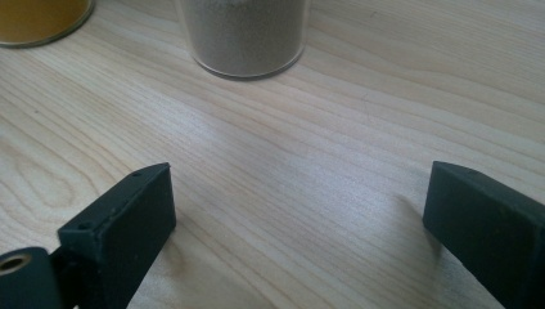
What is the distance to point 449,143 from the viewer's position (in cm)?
14.8

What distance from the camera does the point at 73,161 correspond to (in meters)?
0.145

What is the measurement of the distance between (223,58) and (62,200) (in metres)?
0.108

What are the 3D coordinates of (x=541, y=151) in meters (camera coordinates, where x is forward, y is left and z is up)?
(0.145, -0.141, 0.002)

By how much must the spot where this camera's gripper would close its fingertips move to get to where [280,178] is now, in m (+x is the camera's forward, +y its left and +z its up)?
(0.027, 0.004, -0.005)

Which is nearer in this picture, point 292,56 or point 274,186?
point 274,186

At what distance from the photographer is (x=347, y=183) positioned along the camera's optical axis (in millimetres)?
138

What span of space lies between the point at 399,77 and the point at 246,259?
137 mm

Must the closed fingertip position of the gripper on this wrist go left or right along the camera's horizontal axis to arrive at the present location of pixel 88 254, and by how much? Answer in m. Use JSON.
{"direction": "left", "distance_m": 0.047}

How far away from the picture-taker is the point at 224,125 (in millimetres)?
155

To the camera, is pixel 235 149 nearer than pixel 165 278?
No

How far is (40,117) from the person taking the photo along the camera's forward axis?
15.9 cm

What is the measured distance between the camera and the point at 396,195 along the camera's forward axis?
13.4 cm

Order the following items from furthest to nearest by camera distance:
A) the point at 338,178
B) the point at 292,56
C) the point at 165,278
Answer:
the point at 292,56, the point at 338,178, the point at 165,278

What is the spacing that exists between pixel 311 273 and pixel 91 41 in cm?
20.1

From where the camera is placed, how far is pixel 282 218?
12.9cm

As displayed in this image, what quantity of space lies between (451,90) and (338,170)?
0.090 metres

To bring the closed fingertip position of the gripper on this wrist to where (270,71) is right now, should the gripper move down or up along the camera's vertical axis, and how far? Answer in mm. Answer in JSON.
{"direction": "up", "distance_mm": 56}

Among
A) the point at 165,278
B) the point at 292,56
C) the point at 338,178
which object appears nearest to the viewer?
the point at 165,278

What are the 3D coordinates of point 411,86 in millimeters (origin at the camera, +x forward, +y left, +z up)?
(167, -84, 41)

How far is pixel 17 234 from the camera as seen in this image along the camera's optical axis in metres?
0.126

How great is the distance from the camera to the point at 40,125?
0.513 feet

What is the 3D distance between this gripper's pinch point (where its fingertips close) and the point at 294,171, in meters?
0.029

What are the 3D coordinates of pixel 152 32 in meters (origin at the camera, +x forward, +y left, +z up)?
(0.193, 0.083, 0.084)

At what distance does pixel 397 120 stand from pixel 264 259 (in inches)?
4.08

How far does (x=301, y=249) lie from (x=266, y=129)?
0.214ft

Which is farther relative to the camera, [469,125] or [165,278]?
[469,125]
